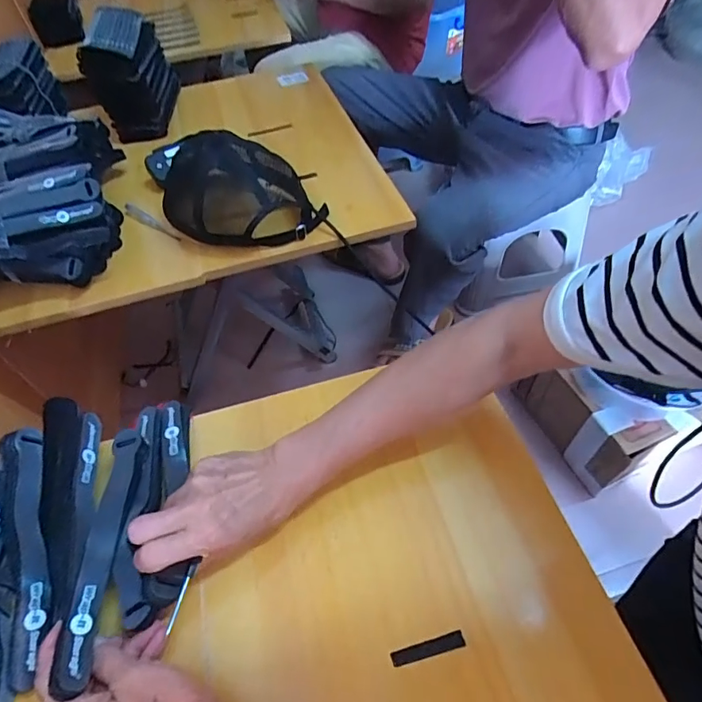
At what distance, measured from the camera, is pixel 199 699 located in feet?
0.960

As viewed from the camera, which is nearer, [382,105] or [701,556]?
[701,556]

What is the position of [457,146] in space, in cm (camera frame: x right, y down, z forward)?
(22.8, -44.0, 100.0)

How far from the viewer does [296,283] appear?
1238 millimetres

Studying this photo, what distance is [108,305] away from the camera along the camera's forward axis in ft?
1.962

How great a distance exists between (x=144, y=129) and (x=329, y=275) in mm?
577

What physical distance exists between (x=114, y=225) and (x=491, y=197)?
57.0cm

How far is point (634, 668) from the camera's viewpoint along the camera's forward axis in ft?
1.119

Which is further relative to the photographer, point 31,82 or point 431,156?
point 431,156

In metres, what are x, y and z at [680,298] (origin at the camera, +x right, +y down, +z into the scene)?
(0.178, -0.028, 0.252)

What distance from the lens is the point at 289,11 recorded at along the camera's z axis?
139.9cm

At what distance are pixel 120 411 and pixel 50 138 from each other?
660mm

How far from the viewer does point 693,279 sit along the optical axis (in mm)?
248

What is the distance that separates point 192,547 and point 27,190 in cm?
46.6

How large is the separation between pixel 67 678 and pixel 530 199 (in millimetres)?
824

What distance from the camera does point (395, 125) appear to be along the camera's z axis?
1017 mm

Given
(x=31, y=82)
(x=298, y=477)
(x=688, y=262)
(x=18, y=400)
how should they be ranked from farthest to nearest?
(x=31, y=82), (x=18, y=400), (x=298, y=477), (x=688, y=262)

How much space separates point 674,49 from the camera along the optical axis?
2.052 m

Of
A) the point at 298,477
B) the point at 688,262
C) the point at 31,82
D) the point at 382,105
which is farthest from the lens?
the point at 382,105

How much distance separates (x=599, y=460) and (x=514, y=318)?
2.046 ft

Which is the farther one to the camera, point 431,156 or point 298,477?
point 431,156

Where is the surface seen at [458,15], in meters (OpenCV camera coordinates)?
(0.445, -1.386, 1.918)

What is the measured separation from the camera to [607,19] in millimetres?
565
